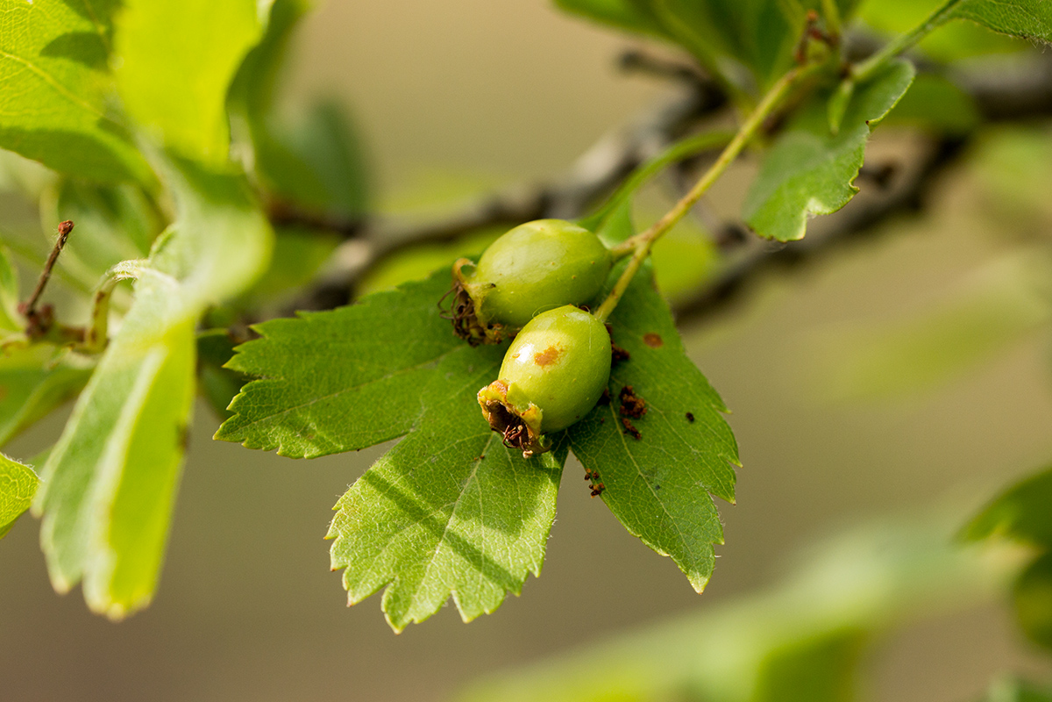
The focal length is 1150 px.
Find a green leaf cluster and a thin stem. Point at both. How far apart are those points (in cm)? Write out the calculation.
Green leaf cluster: pixel (456, 453), depth ≈ 7.8 cm
Thin stem: pixel (695, 190), depth ≈ 8.3 cm
Offset across the image ≈ 2.5 cm
Depth offset = 8.3 - 7.8 = 0.5 cm
Straight-line distance = √(offset across the image² + depth offset²) = √(2.5² + 0.5²) = 2.5 cm
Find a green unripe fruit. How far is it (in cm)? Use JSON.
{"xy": [527, 278], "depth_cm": 7.9}
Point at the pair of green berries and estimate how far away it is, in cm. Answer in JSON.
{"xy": [543, 326], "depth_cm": 7.6}
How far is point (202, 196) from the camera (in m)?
0.063
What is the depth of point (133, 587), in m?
0.061
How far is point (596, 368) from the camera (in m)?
0.077
